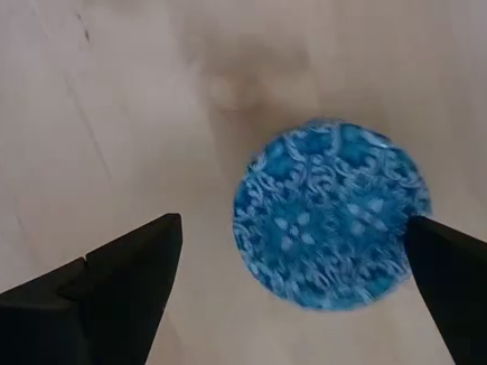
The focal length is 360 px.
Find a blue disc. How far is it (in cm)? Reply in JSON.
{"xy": [331, 213], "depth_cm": 11.6}
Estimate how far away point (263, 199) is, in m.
0.117
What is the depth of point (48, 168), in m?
0.156
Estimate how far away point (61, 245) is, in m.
0.161
